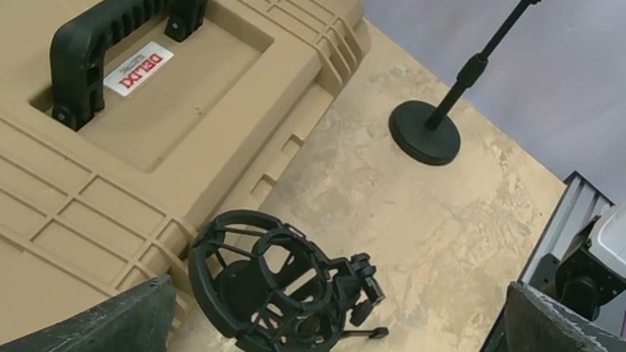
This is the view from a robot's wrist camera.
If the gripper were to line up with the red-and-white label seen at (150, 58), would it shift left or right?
left
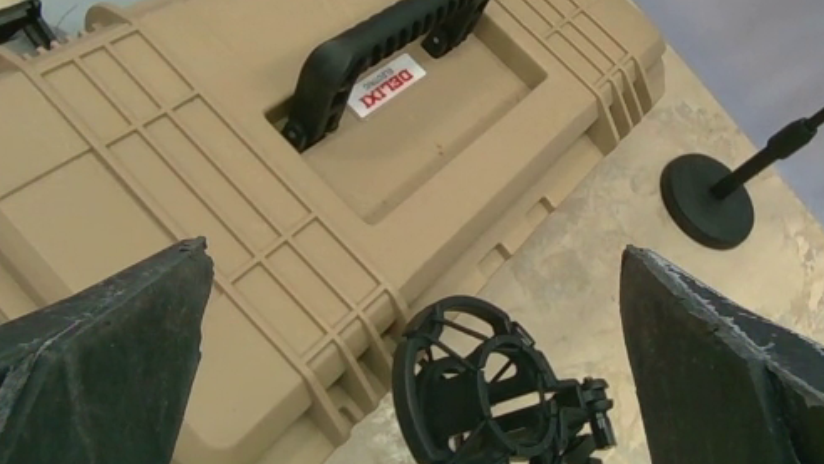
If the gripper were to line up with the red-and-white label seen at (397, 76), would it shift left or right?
left
